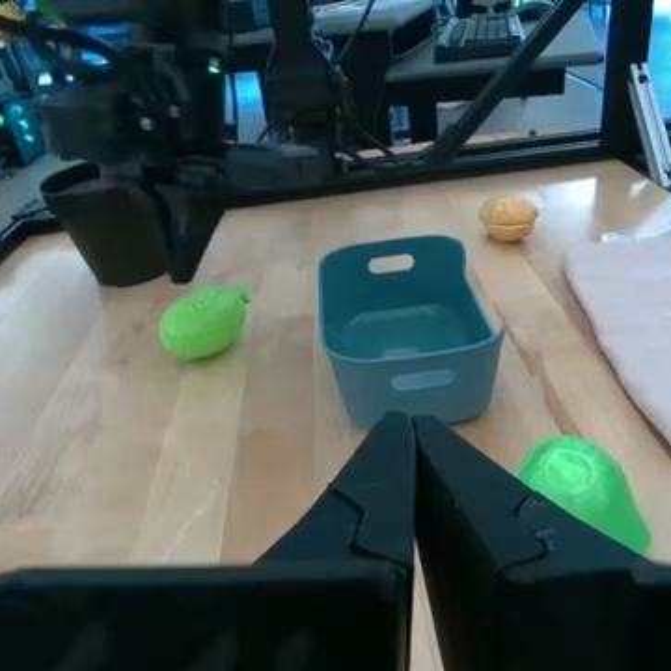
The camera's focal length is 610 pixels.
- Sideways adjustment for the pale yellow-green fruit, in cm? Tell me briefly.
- Looks like 12.3 centimeters to the left.
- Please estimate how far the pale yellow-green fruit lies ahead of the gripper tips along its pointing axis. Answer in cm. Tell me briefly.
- About 31.3 centimeters.
